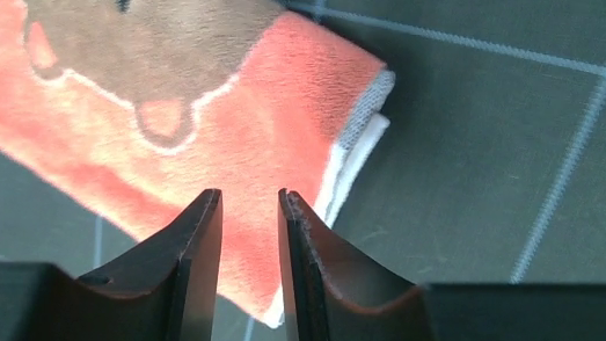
What's the spacing between the jaw tips and the towel at (134, 75)? Answer in a sentence. The towel at (134, 75) is located 3.7 inches from the end effector's fingertips.
